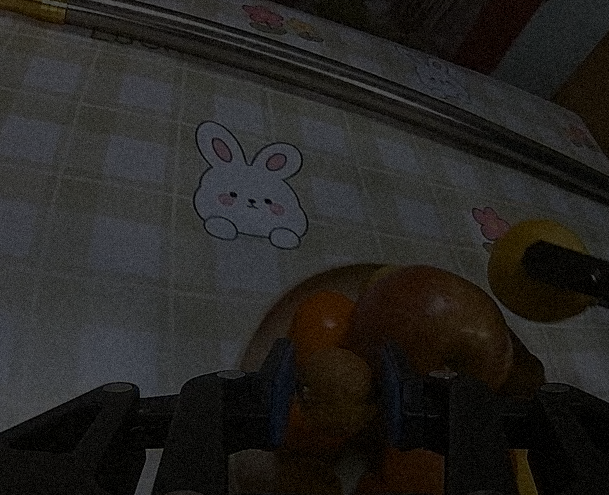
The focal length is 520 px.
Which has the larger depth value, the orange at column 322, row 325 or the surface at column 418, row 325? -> The orange at column 322, row 325 is deeper.
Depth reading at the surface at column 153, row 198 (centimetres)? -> 25.8 centimeters.
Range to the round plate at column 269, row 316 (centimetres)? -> The depth is 21.6 centimeters.
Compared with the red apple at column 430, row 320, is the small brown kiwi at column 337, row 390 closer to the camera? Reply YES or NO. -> YES
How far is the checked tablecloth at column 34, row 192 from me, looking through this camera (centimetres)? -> It's roughly 22.7 centimeters from the lens.
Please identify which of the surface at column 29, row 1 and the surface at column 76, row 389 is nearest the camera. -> the surface at column 76, row 389
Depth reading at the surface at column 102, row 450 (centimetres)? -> It's about 7.3 centimeters away.
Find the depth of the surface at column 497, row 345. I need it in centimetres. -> Roughly 17.5 centimeters.
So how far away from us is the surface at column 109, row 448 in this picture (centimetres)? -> 7.6 centimeters from the camera.
